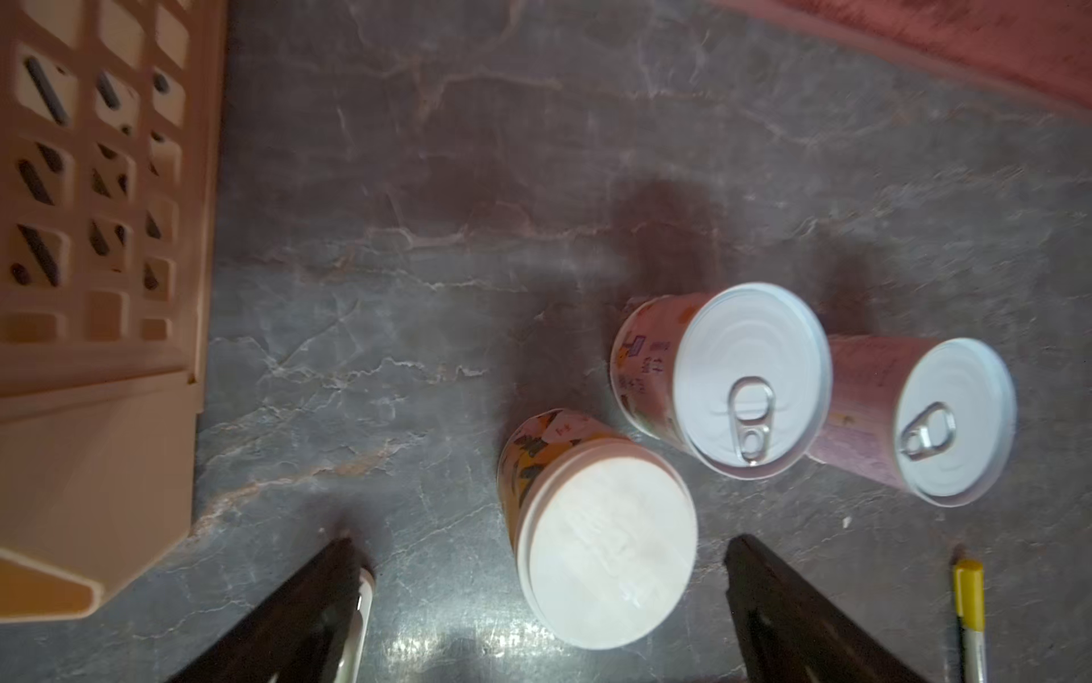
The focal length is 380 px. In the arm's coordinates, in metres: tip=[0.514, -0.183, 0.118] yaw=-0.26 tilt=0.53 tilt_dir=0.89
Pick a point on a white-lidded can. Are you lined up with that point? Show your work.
White-lidded can: at (722, 375)
Where the gripper would land: (516, 496)
Offset right in the picture: about 0.085 m
Offset up in the picture: about 0.037 m
Picture right, in the arm's axes = (cos(yaw), sin(yaw)) = (cos(-0.26), sin(-0.26)) = (0.966, -0.257)
Picture up, in the arm's axes = (-sin(yaw), cos(yaw)) = (0.257, 0.966)
Move = offset right * picture right + offset up * picture up = 0.085 * (0.966, -0.257) + 0.037 * (0.257, 0.966) = (0.092, 0.014) m
Goal = tip + move = (0.514, -0.183) + (0.092, 0.014) = (0.606, -0.169) m
Length of the move = sqrt(0.092^2 + 0.014^2) = 0.093 m
Lined up (within 0.02 m)? 0.093 >= 0.02, so no
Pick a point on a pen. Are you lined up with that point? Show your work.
Pen: at (968, 570)
Where the gripper would land: (516, 496)
Offset right in the picture: about 0.318 m
Offset up in the picture: about -0.096 m
Picture right, in the arm's axes = (cos(yaw), sin(yaw)) = (cos(-0.26), sin(-0.26)) = (0.966, -0.257)
Picture up, in the arm's axes = (-sin(yaw), cos(yaw)) = (0.257, 0.966)
Move = offset right * picture right + offset up * picture up = 0.318 * (0.966, -0.257) + (-0.096) * (0.257, 0.966) = (0.283, -0.174) m
Goal = tip + move = (0.514, -0.183) + (0.283, -0.174) = (0.797, -0.357) m
Length of the move = sqrt(0.283^2 + (-0.174)^2) = 0.332 m
Lined up (within 0.02 m)? 0.332 >= 0.02, so no
